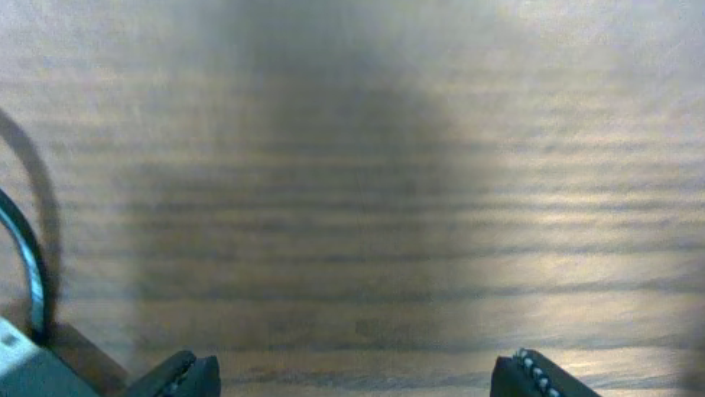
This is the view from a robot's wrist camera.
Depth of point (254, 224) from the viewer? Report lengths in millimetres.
Around 131mm.

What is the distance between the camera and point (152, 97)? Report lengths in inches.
I'd estimate 5.3in.

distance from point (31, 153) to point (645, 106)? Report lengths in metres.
0.192m or so.

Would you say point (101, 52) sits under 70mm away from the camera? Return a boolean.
False

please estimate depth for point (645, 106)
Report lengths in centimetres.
I'd say 16.1cm.

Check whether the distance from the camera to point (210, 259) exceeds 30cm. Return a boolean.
False

